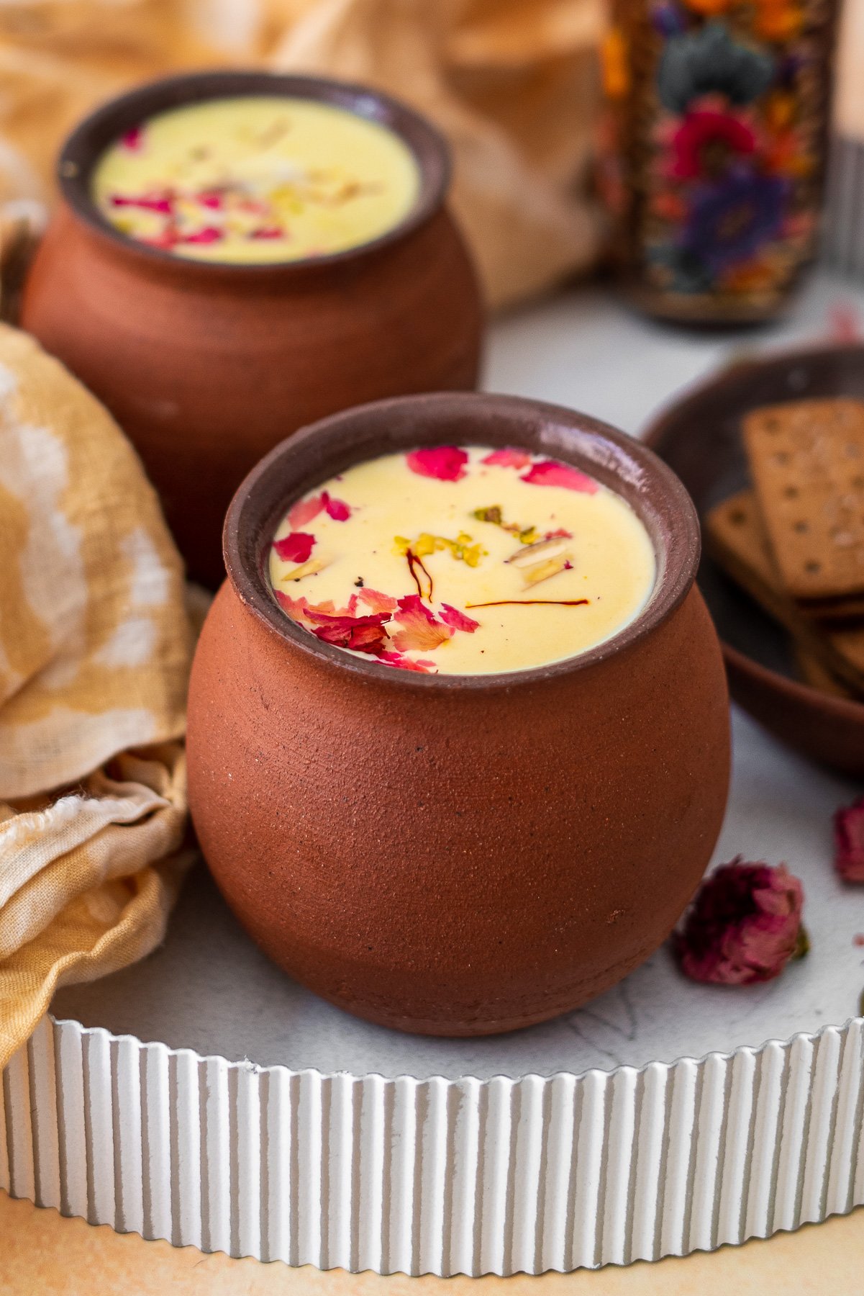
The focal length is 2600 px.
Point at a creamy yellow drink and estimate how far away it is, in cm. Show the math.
Location: (461, 560)
Endpoints: (270, 560), (653, 563)
Apparent size = √((653 - 270)² + (563 - 560)²) = 383 px
Real size ≈ 5.8 cm
Distance from the camera = focal length · real size / apparent size = 2600 · 5.8 / 383 = 39.4 cm
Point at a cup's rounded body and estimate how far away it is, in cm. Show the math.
Location: (457, 770)
Endpoints: (364, 412), (525, 1024)
Apparent size = √((525 - 364)² + (1024 - 412)²) = 633 px
Real size ≈ 9.0 cm
Distance from the camera = focal length · real size / apparent size = 2600 · 9.0 / 633 = 37.0 cm
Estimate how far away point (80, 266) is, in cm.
45.6
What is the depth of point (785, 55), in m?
0.54
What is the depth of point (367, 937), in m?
0.37
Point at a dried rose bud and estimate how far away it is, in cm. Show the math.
Location: (742, 924)
Endpoints: (687, 975), (796, 878)
Apparent size = √((796 - 687)² + (975 - 878)²) = 146 px
Real size ≈ 2.3 cm
Distance from the camera = focal length · real size / apparent size = 2600 · 2.3 / 146 = 41.0 cm
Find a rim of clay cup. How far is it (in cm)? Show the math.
Location: (464, 430)
Endpoints: (227, 516), (693, 508)
Apparent size = √((693 - 227)² + (516 - 508)²) = 466 px
Real size ≈ 7.2 cm
Distance from the camera = focal length · real size / apparent size = 2600 · 7.2 / 466 = 40.2 cm
